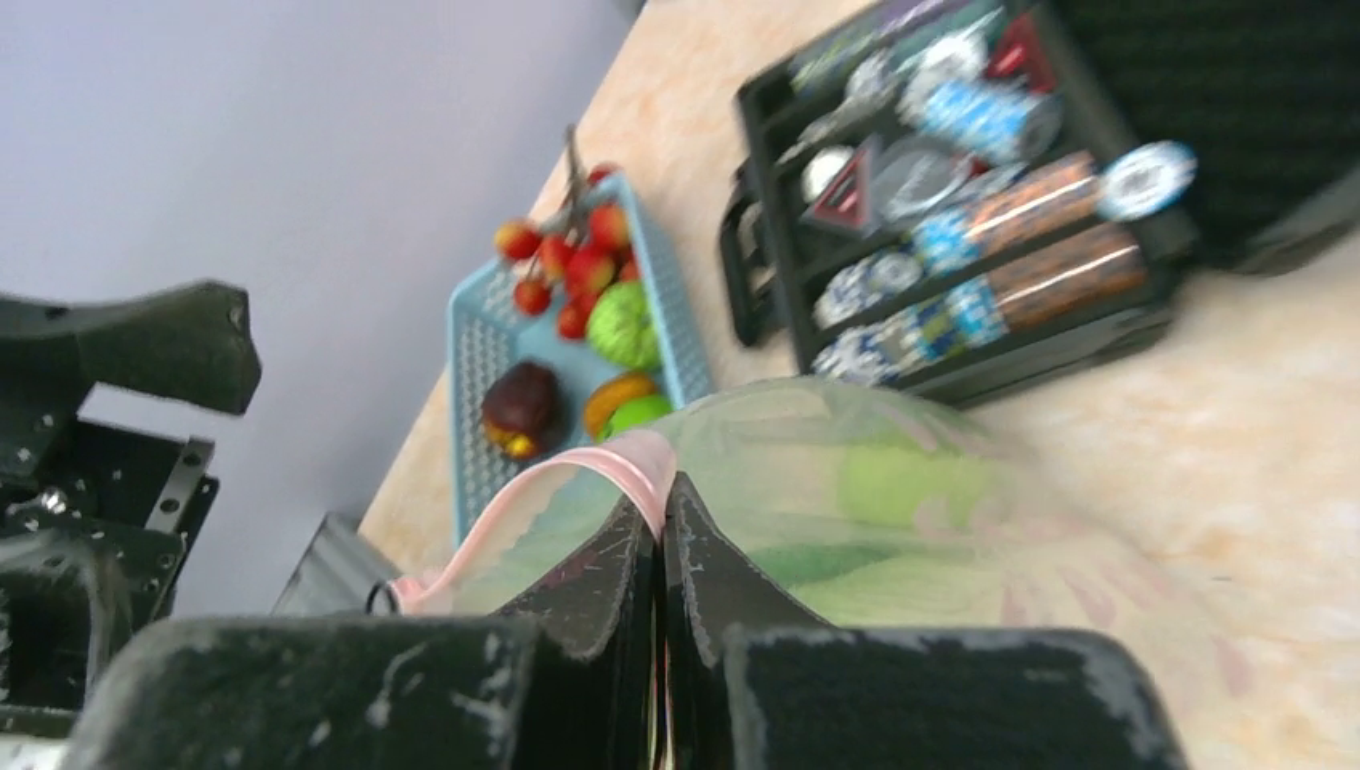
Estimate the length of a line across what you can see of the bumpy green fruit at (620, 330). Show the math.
True size ≈ 6.4 cm
Endpoints: (609, 289), (630, 368)
Size in pixels = √((630 − 609)² + (368 − 289)²) = 82 px
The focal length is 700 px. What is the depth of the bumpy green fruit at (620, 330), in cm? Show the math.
Depth = focal length × true size ÷ size in pixels = 700 × 6.4 ÷ 82 = 54.6 cm
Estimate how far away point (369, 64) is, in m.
0.686
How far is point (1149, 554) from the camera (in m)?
0.348
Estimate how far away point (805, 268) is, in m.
0.473
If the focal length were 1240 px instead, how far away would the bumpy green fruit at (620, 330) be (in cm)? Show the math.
Depth = focal length × true size ÷ size in pixels = 1240 × 6.4 ÷ 82 = 96.8 cm
